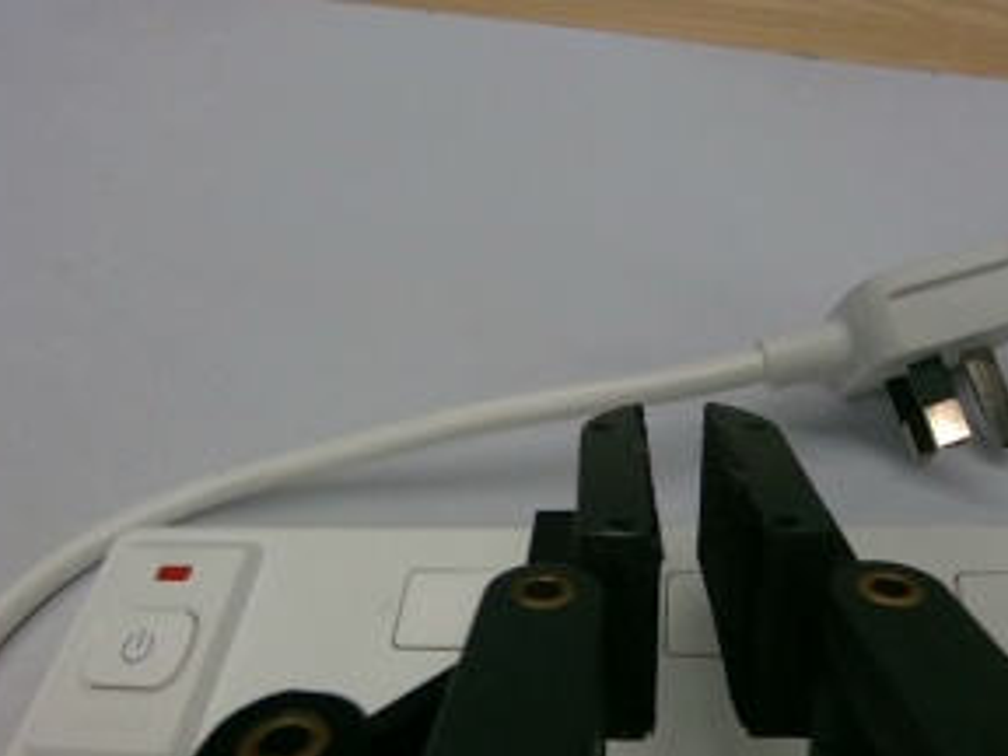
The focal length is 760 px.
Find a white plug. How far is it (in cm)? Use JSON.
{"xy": [925, 320], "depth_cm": 13.7}
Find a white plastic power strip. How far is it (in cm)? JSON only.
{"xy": [229, 617], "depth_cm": 12.8}
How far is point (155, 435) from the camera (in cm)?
19.2
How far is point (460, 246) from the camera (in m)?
0.22
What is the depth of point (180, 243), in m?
0.24
